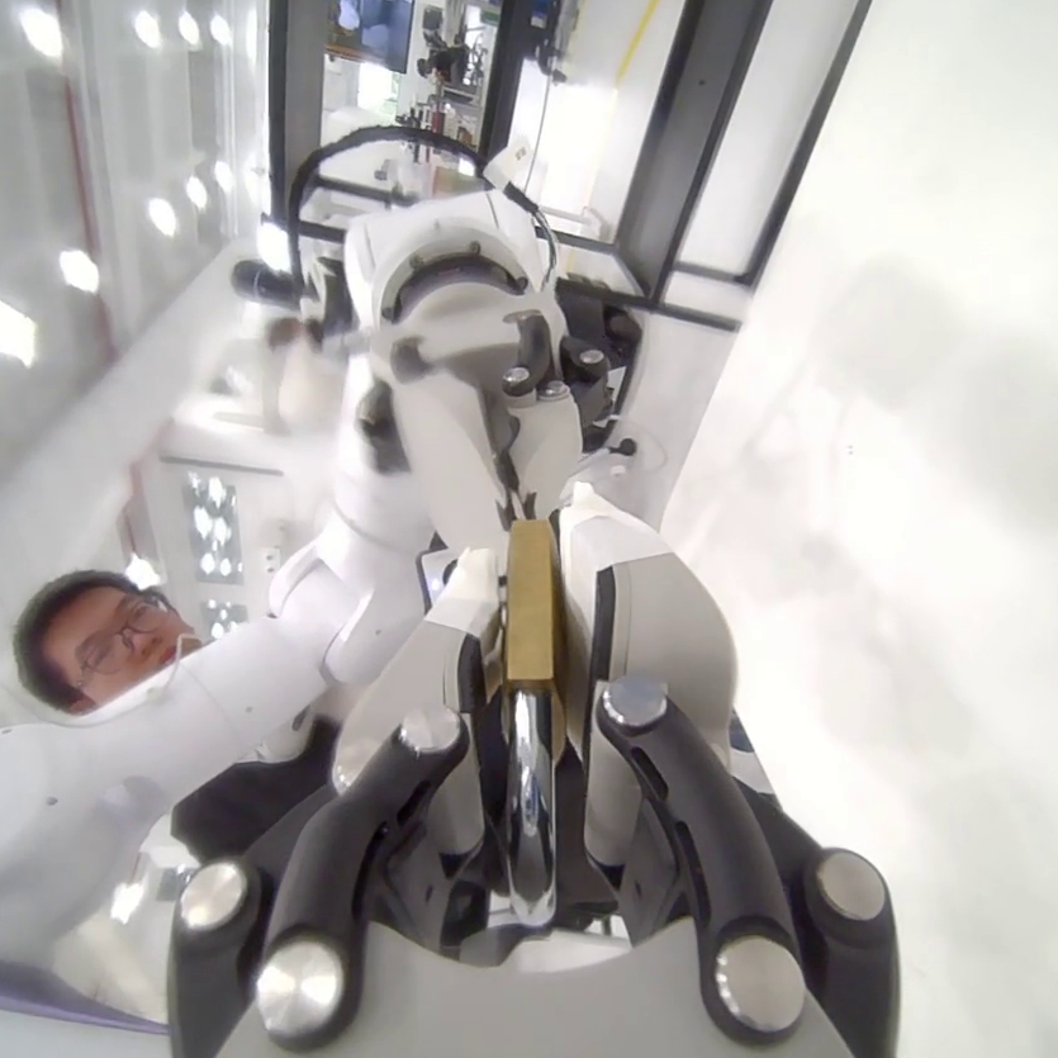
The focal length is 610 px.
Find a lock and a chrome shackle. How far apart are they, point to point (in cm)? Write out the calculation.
Lock: at (526, 643), depth ≈ 9.8 cm
Chrome shackle: at (526, 790), depth ≈ 9.8 cm
Offset across the image ≈ 2.4 cm
Depth offset = 9.8 - 9.8 = 0.0 cm
Straight-line distance = √(offset across the image² + depth offset²) = √(2.4² + 0.0²) = 2.4 cm
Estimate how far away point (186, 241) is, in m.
4.576
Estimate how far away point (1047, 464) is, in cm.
22.5
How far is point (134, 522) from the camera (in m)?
4.541
